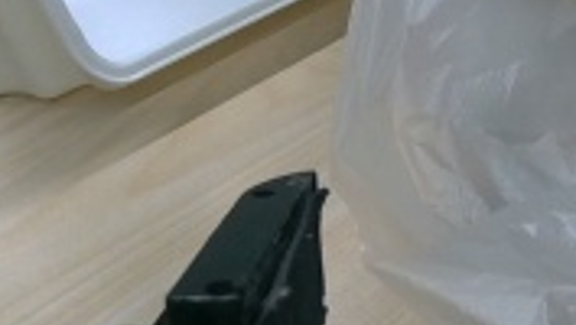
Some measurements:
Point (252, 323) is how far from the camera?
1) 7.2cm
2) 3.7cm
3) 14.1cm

1)

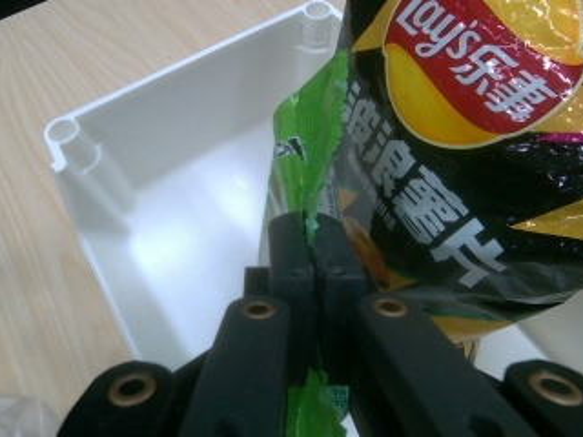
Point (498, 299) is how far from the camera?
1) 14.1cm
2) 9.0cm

1)

